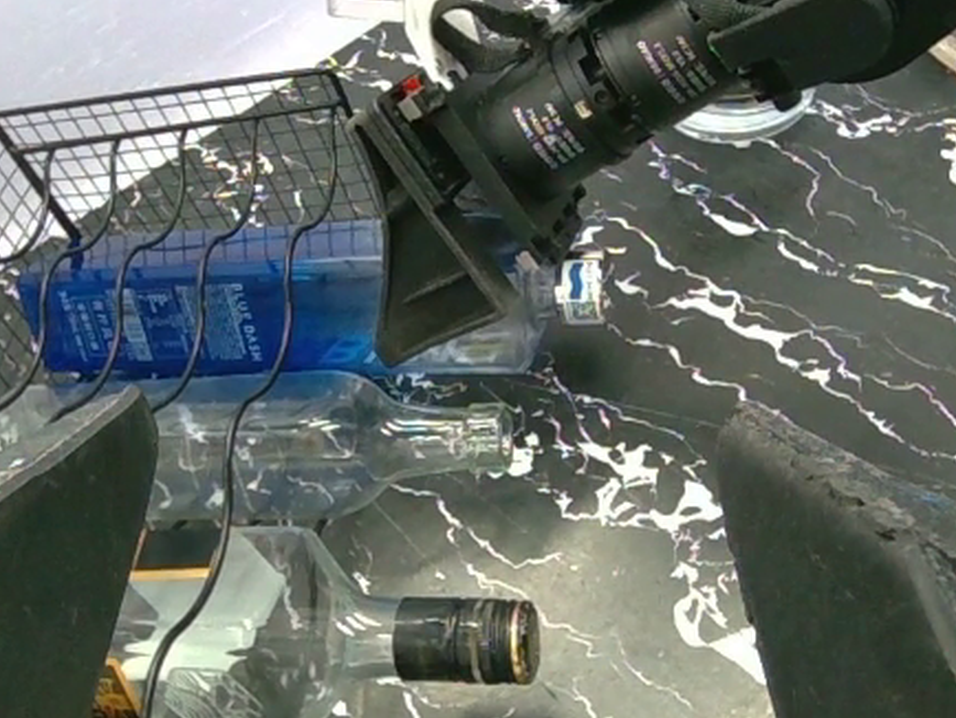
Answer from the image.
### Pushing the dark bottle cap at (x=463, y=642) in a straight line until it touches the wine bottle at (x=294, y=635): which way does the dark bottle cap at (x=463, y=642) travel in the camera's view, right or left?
Left.

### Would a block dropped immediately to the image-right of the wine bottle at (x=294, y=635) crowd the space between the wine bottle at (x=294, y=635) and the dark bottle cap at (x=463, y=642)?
Yes.

